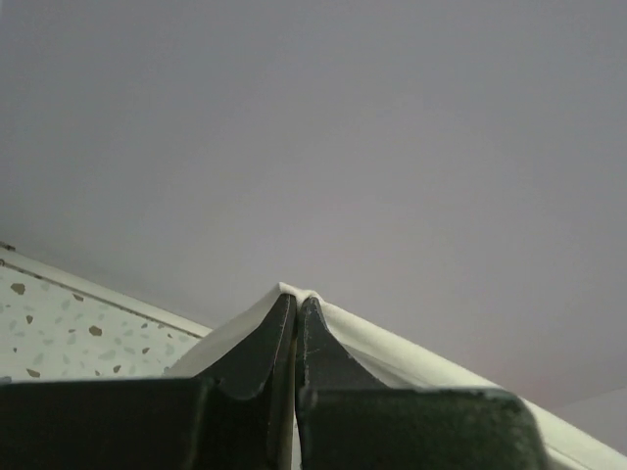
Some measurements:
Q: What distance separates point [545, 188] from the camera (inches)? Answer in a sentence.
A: In camera coordinates, point [545, 188] has a depth of 17.4 in.
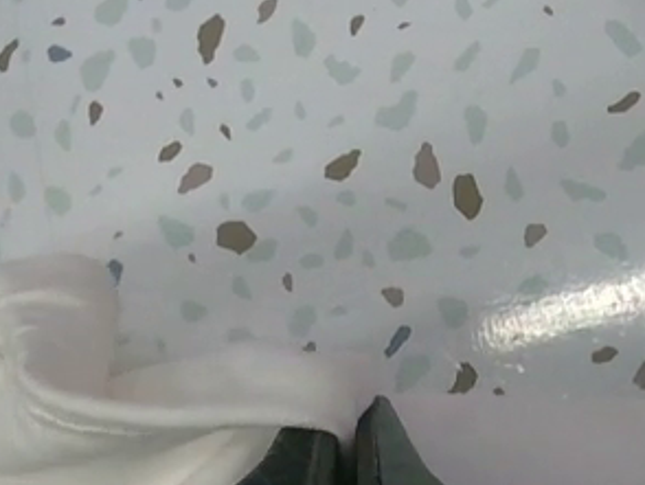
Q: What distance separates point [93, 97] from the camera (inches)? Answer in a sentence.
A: In camera coordinates, point [93, 97] has a depth of 18.1 in.
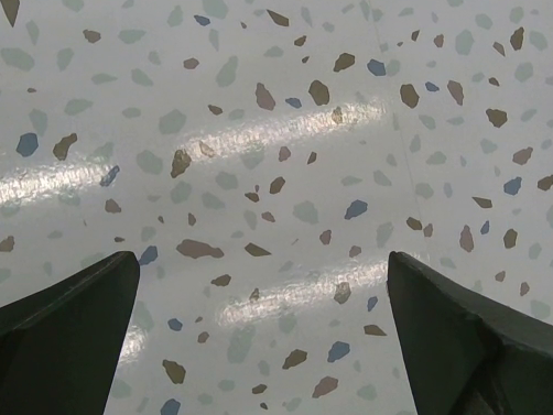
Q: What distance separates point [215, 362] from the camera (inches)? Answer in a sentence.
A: In camera coordinates, point [215, 362] has a depth of 11.6 in.
